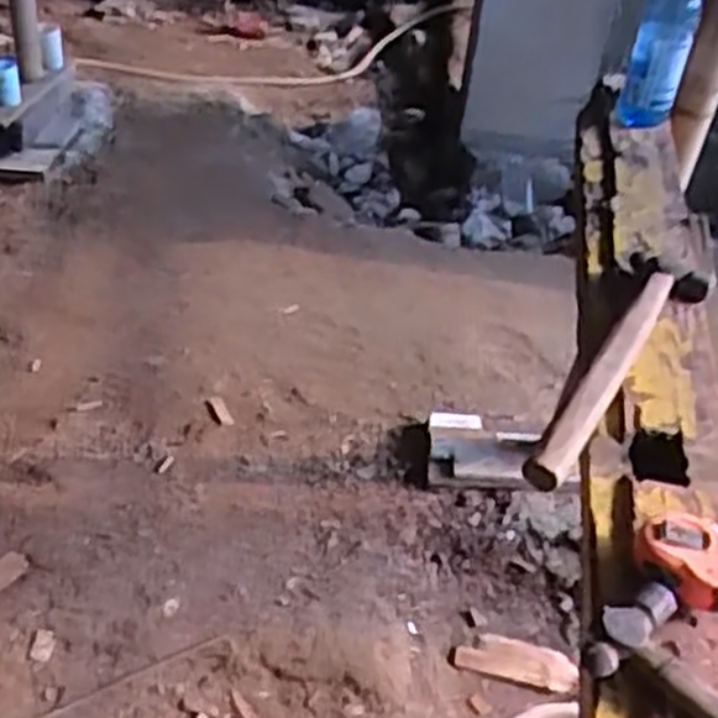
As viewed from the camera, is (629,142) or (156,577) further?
(156,577)

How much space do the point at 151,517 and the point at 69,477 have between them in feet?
0.716

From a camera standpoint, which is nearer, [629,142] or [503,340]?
[629,142]

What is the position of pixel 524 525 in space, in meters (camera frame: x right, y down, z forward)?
(0.295, 0.297, 1.772)

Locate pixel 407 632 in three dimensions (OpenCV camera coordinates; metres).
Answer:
(0.077, 0.438, 1.593)

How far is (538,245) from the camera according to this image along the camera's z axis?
8.931ft

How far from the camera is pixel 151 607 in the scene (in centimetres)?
160.6

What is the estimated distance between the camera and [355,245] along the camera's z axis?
2548 millimetres

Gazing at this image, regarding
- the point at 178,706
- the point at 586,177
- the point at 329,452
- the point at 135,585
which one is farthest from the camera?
the point at 329,452

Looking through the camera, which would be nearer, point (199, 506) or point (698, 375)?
point (698, 375)

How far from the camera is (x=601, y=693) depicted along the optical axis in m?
0.620

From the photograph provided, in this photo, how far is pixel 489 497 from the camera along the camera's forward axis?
5.897 ft

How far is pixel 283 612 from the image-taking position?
1.588 m

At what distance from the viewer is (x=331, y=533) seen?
173.8 centimetres

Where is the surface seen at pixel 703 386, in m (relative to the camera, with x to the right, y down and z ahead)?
(0.294, 0.023, 0.846)

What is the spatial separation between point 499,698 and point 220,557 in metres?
0.513

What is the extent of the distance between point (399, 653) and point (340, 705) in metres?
0.127

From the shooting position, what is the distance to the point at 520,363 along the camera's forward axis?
82.10 inches

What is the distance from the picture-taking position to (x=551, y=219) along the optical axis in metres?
2.734

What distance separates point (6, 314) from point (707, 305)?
79.79 inches

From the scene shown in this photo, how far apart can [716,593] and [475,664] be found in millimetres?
1018

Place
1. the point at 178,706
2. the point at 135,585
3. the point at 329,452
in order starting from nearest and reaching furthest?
the point at 178,706 → the point at 135,585 → the point at 329,452

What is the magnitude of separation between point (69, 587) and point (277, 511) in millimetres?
385
